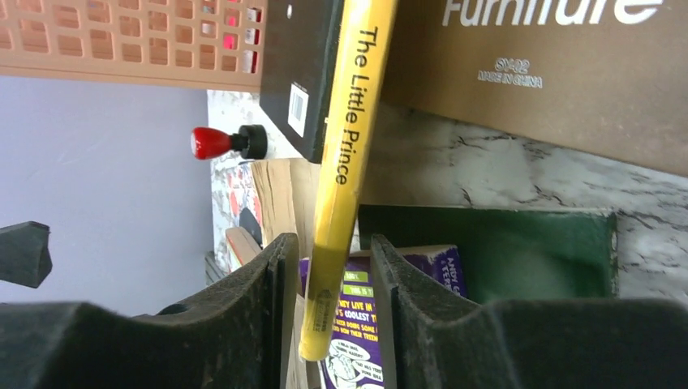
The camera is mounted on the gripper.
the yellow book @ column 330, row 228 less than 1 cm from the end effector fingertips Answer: no
